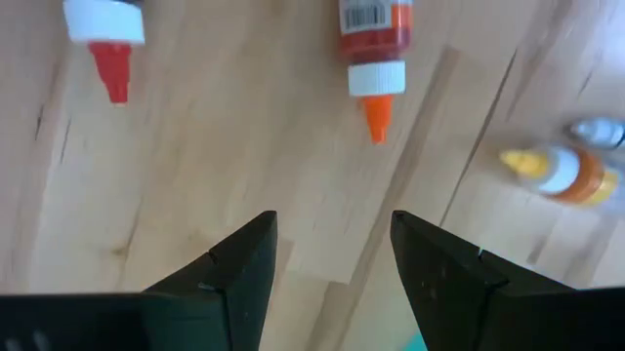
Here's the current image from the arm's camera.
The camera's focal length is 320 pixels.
[INFO] side shift to align with the yellow-orange bottle seen at <561, 171> (inches; positive means left): -5.1
